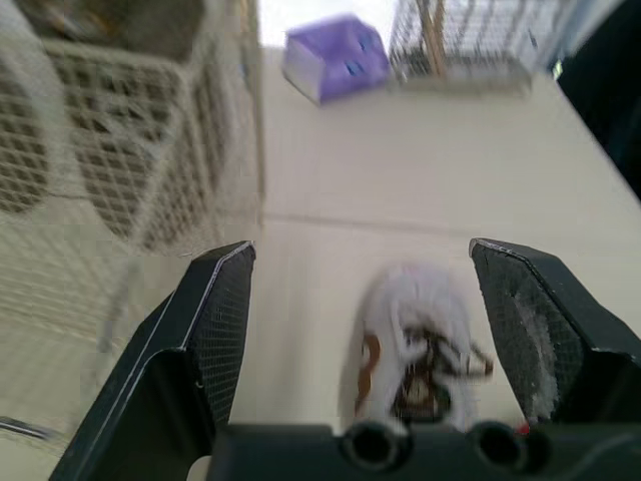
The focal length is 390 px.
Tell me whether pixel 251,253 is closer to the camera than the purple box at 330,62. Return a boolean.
true
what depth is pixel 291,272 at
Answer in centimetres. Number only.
34.0
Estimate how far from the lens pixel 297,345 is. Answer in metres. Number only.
0.296
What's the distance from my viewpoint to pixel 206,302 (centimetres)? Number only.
6.8
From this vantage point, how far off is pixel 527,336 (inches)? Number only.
2.9
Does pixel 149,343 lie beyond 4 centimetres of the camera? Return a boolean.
true
